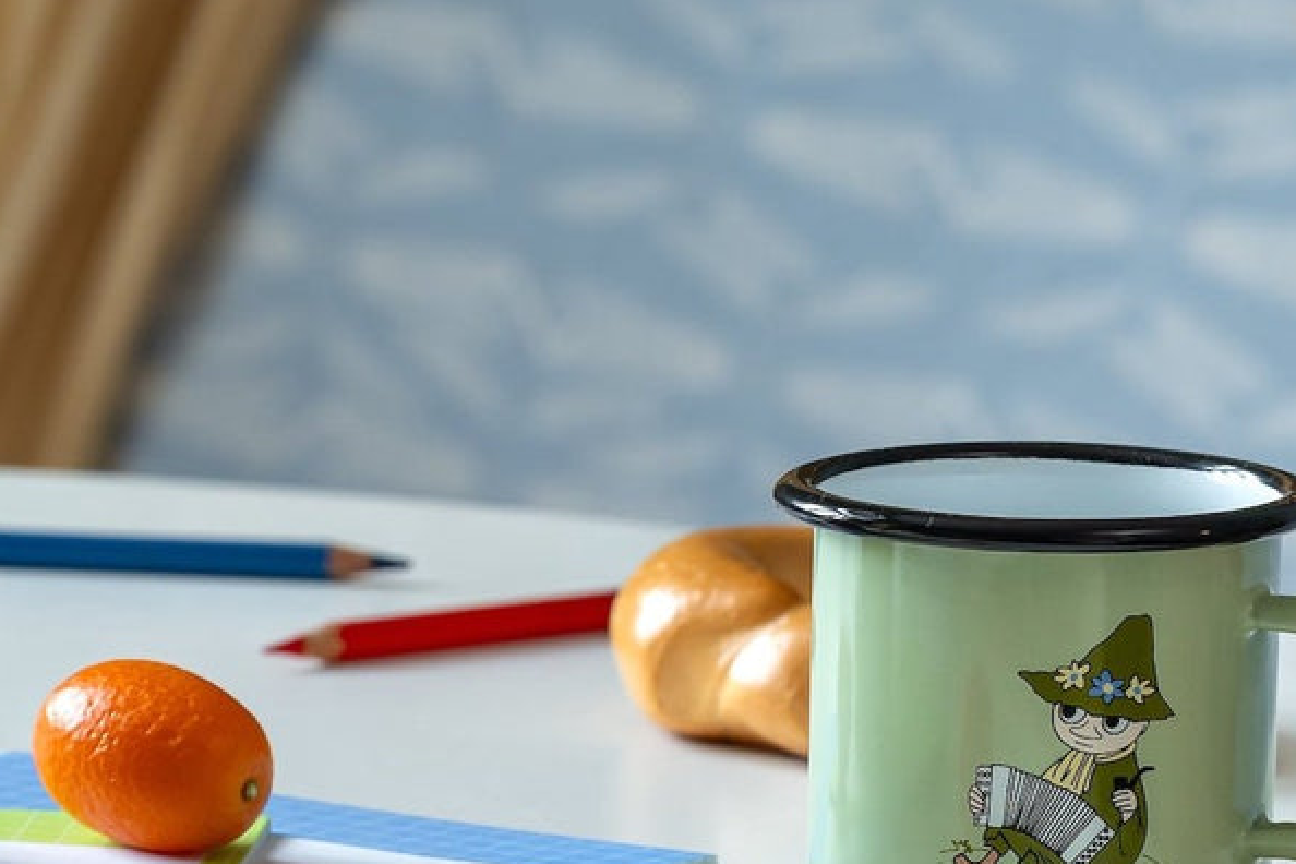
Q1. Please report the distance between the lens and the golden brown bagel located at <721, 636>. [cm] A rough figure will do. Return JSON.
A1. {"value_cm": 79}

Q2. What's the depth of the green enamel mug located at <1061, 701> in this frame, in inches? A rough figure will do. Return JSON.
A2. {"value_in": 26}

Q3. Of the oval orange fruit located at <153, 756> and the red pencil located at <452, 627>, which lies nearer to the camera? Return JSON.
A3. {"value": "oval orange fruit"}

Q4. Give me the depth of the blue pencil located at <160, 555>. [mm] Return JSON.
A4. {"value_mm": 910}

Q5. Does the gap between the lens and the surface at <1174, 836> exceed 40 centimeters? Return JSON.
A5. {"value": true}

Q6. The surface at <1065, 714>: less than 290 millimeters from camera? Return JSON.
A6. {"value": false}

